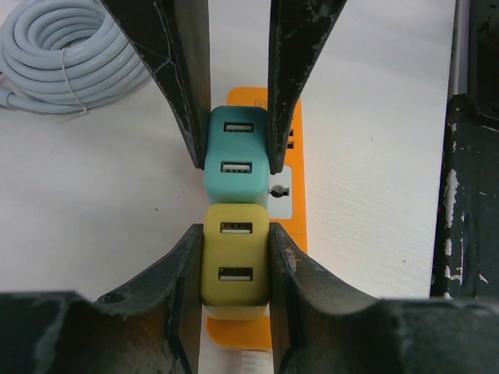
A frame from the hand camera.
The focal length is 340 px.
### If you crop this photo a little at a time from the top edge, which of the orange power strip or the yellow plug at (235, 251) gets cut off first?
The yellow plug.

### Scanning this photo from bottom to top, which do you reach first, the orange power strip or the teal plug at (237, 169)?
The orange power strip.

